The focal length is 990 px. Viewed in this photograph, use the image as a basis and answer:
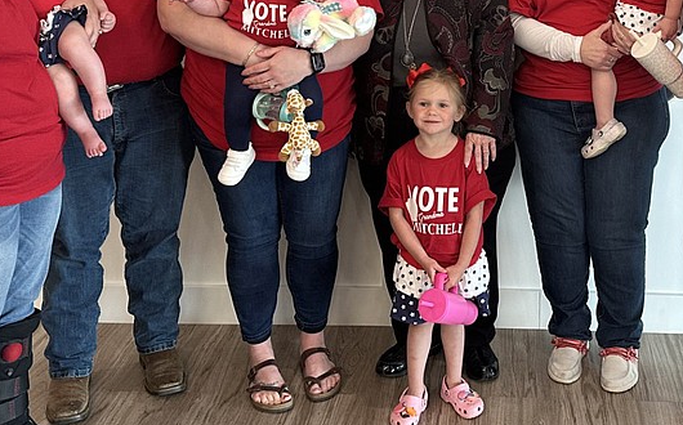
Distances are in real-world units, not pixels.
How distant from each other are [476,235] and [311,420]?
0.69 metres

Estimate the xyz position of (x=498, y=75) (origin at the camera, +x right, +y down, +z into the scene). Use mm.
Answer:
(418, -367, 2613)

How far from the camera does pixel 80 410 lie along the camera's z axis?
2.86 m

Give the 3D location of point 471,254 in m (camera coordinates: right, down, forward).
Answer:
(0.34, 0.11, 2.62)

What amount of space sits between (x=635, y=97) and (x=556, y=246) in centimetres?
49

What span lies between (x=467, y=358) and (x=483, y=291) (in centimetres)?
36

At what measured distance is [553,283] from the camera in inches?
115

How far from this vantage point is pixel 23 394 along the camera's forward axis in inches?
99.6

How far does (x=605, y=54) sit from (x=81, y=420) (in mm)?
1724

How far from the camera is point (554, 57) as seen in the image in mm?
2591

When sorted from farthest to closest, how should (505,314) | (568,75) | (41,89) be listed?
1. (505,314)
2. (568,75)
3. (41,89)

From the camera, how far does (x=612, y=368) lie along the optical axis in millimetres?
2829

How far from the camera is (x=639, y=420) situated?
2.66 m

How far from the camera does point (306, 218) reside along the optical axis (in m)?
2.76

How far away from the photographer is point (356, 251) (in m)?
3.32

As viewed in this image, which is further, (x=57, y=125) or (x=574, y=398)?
(x=574, y=398)

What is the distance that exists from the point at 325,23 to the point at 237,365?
1.20m

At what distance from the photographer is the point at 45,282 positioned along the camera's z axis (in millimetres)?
2904

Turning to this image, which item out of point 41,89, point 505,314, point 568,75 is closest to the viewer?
point 41,89

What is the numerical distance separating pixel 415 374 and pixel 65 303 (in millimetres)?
977

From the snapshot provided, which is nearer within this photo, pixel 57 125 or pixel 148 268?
pixel 57 125

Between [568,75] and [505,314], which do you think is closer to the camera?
[568,75]

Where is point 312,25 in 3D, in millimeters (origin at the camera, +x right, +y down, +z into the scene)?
(-68, -456, 2423)
